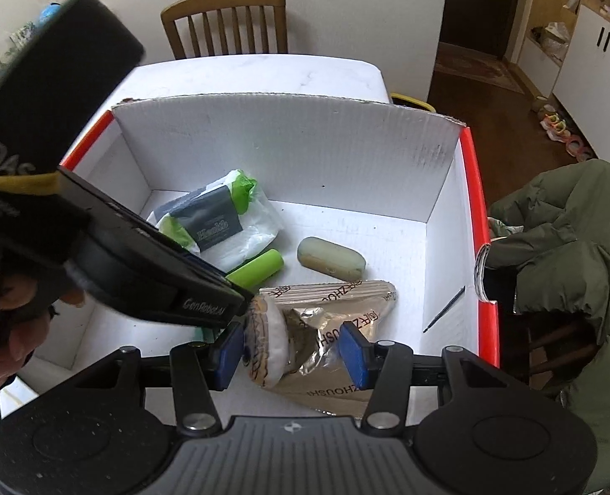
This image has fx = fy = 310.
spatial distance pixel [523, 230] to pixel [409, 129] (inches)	18.0
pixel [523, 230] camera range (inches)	19.3
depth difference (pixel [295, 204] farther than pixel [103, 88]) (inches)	8.5
